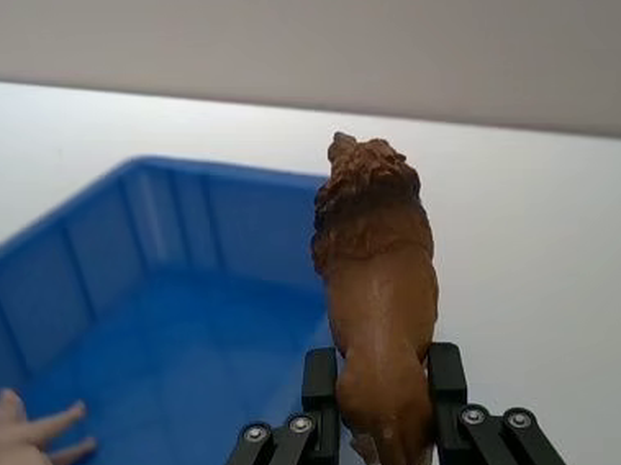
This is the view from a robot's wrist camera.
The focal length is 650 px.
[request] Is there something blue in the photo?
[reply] Yes
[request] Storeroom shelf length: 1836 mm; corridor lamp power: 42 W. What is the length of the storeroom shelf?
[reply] 1836 mm
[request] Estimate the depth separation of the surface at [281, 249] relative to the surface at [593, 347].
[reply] About 48mm.
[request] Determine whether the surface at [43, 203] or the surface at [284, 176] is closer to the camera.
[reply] The surface at [284, 176].
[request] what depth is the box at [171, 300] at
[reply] About 379mm.
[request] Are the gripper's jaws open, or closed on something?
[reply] Closed on something
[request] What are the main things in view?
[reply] A brown toy lion, a blue bin, a black gripper, part of a hand and a white surface
